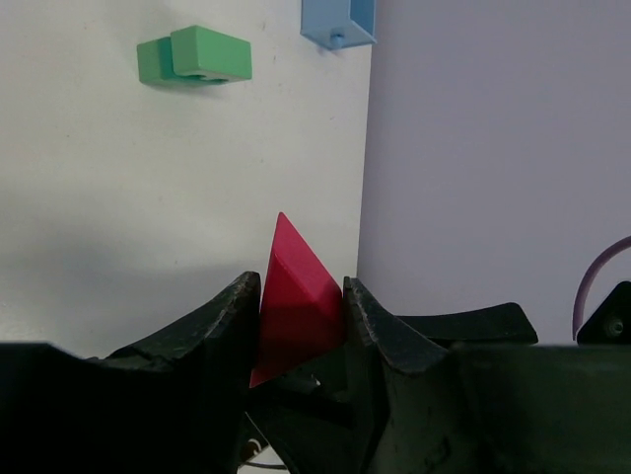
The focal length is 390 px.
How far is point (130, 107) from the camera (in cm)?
31.5
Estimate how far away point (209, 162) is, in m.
0.392
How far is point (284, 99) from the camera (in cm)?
48.5
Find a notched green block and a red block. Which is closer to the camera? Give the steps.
Notched green block: at (195, 56), depth ≈ 27.9 cm
Red block: at (303, 326), depth ≈ 13.2 cm
Comparison: 13.2 < 27.9
Closer to the camera: red block
